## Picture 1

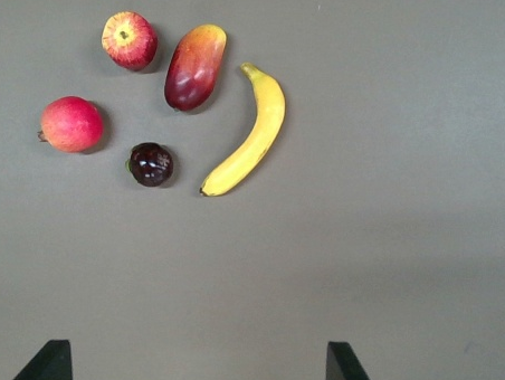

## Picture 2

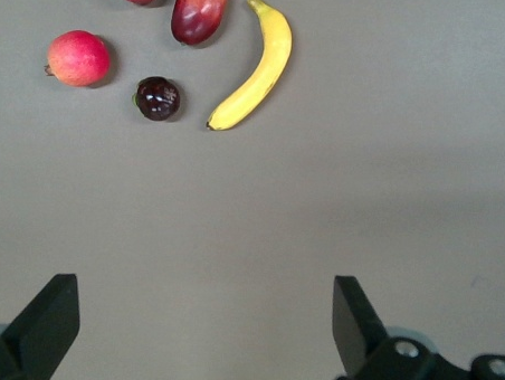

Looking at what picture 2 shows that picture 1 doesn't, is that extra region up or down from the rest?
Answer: down
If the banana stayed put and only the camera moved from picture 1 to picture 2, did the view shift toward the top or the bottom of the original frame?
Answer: the bottom
